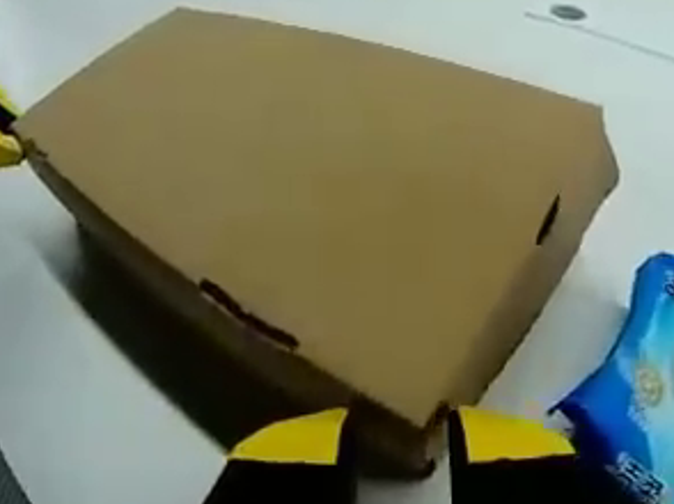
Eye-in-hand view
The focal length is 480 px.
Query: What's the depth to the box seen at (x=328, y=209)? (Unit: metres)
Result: 0.158 m.
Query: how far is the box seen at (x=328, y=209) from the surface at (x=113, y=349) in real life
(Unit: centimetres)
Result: 16.6 cm.
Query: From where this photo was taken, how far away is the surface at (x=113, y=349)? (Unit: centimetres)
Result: 24.5 cm.
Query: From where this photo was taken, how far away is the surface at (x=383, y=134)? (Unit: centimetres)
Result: 17.7 cm.
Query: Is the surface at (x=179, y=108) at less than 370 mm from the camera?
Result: Yes.
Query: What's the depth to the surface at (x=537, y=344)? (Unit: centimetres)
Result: 21.1 cm.
